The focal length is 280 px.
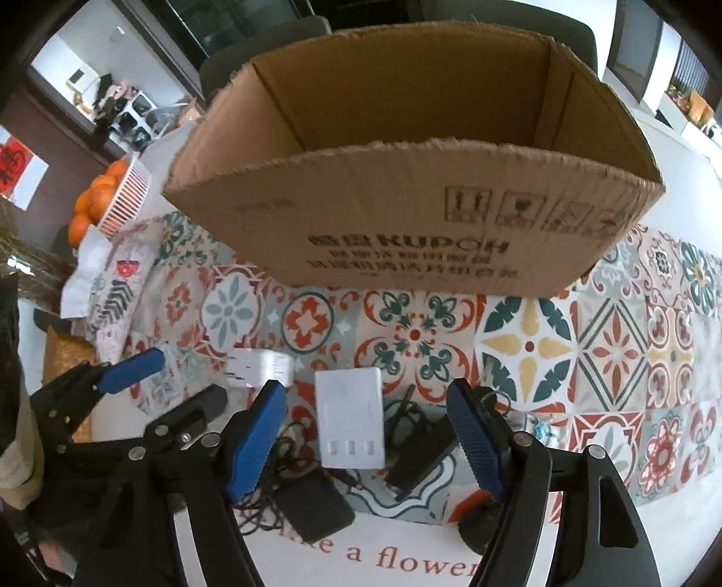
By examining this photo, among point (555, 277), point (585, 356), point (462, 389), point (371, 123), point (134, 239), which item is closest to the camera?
point (462, 389)

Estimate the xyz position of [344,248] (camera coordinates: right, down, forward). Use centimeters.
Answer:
(-1.2, -3.4, 15.1)

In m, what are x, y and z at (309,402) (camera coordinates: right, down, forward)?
(-0.046, 0.075, 0.217)

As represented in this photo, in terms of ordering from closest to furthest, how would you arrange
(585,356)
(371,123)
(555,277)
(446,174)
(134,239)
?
1. (446,174)
2. (555,277)
3. (585,356)
4. (371,123)
5. (134,239)

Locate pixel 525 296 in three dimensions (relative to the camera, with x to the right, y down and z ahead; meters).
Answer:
(0.124, -0.011, 0.191)

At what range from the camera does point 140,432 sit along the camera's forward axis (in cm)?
25.7

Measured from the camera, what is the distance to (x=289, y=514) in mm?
166

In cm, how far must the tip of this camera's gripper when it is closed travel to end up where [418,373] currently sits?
8.5

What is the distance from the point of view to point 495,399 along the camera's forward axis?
178mm

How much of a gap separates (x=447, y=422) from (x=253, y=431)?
128 mm

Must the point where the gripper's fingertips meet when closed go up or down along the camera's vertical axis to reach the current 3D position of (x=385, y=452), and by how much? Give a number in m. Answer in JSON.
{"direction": "down", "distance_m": 0.065}

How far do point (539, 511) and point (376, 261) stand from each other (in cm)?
14.6

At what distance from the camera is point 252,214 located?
0.122 m

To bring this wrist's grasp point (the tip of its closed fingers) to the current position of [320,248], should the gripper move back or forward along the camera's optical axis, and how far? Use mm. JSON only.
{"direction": "forward", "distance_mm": 25}

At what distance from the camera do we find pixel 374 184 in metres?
0.091

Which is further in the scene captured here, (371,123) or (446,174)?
(371,123)

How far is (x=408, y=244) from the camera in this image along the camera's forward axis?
135 mm

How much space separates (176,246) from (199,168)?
0.251 metres

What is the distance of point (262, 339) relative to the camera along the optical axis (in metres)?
0.243

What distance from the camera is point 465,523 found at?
0.146 m

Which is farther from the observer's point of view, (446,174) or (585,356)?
(585,356)

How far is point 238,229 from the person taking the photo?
0.140 m

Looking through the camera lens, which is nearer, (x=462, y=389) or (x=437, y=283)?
(x=462, y=389)

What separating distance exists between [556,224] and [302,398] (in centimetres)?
21.3

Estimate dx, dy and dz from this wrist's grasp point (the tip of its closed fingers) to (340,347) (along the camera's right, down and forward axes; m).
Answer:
(-0.021, -0.007, 0.094)

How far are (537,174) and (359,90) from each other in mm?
178

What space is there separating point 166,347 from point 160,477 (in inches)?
10.58
